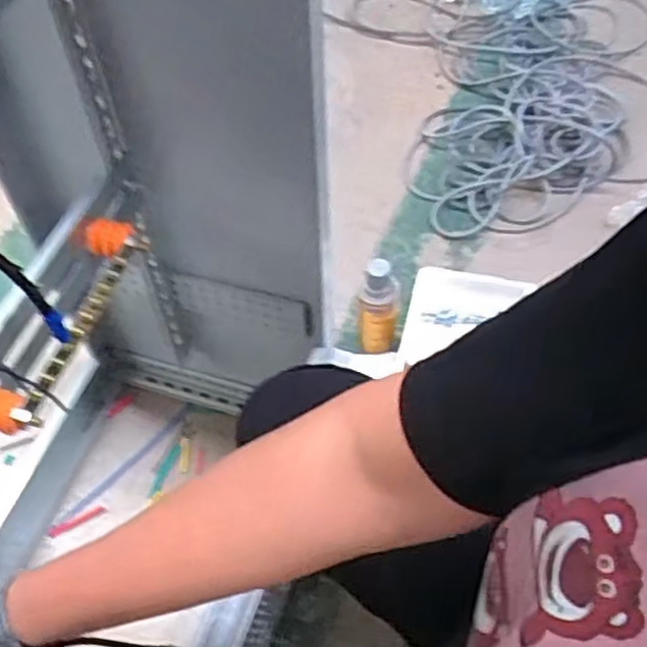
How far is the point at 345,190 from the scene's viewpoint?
4.295ft

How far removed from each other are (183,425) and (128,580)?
0.639 meters

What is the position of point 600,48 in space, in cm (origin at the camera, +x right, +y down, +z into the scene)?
(53.1, -52.7, 148.5)

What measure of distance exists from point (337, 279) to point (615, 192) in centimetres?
49.0

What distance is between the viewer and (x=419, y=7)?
1.596 metres

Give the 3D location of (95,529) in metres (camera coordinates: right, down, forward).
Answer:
(-0.313, 0.282, 0.951)

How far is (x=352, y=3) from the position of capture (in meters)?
1.643

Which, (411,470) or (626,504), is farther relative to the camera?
(411,470)

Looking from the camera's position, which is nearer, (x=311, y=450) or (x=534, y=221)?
(x=311, y=450)

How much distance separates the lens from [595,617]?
23.6 centimetres

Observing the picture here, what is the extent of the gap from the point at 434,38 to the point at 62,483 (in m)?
1.140

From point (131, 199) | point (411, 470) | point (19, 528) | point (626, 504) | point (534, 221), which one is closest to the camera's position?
point (626, 504)

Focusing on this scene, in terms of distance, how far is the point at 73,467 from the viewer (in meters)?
0.968

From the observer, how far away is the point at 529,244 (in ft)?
3.951

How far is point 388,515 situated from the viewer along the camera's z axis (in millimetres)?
367

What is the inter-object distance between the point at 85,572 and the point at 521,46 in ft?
4.611

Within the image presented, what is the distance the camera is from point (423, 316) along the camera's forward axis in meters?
1.109

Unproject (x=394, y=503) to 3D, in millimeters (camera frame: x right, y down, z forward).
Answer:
(36, 92, 362)

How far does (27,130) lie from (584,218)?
0.862 meters

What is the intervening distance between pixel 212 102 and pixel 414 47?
94.8 centimetres

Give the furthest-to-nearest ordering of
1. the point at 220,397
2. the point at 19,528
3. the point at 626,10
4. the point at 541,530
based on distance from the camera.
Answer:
1. the point at 626,10
2. the point at 220,397
3. the point at 19,528
4. the point at 541,530

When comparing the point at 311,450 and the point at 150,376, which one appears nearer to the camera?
the point at 311,450

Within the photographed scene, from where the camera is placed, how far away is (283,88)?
2.255 feet
